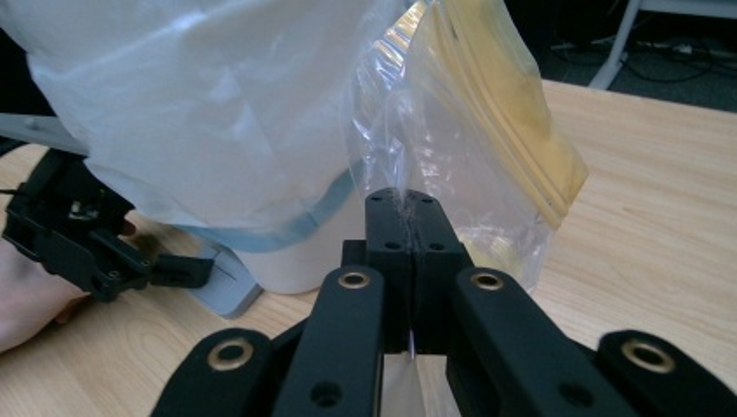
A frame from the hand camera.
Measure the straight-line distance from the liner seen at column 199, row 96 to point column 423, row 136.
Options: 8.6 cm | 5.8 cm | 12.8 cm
8.6 cm
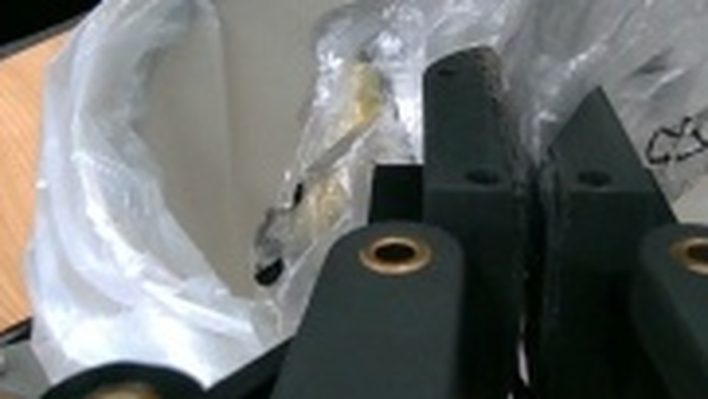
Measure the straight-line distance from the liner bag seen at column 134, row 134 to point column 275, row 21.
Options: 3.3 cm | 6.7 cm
6.7 cm
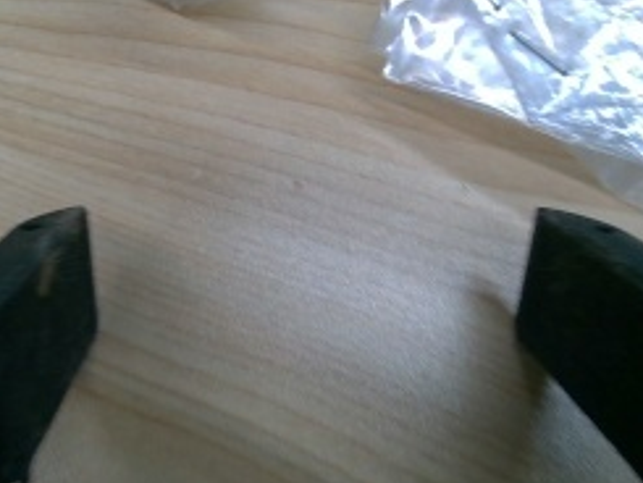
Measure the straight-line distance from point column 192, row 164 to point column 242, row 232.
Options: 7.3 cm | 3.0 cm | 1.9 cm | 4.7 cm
1.9 cm
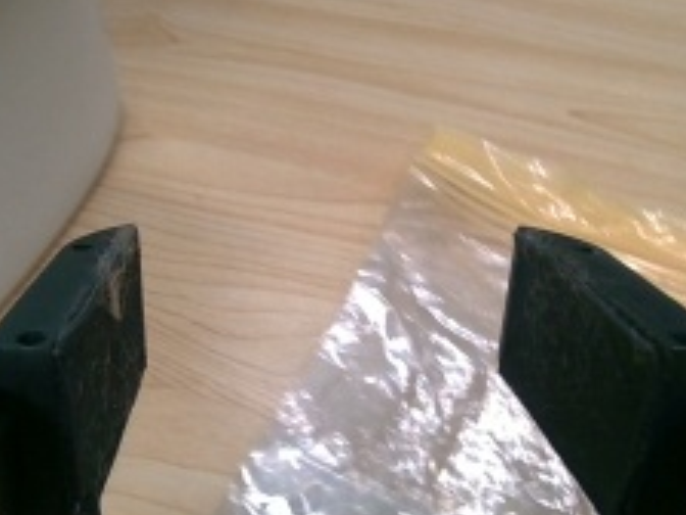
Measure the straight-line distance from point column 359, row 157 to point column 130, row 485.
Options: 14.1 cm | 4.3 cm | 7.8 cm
14.1 cm
